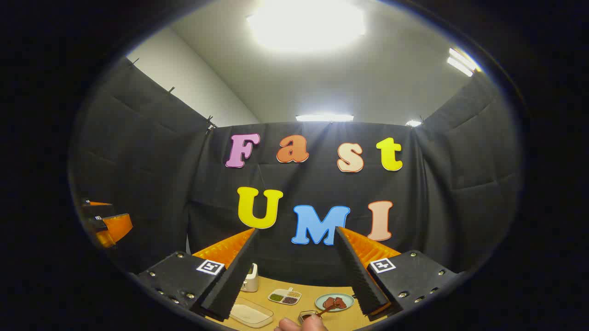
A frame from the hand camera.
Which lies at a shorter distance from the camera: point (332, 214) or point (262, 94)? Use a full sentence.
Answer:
Checking point (332, 214) against point (262, 94), the one with less depth is point (332, 214).
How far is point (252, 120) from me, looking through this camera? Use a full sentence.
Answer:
In this image, the depth of point (252, 120) is roughly 106.4 inches.
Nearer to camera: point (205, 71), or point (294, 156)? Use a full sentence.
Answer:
Between point (205, 71) and point (294, 156), the one closer to the camera is point (294, 156).
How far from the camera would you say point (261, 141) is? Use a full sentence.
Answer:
The camera is separated from point (261, 141) by 43.6 inches.
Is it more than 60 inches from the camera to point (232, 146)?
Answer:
no
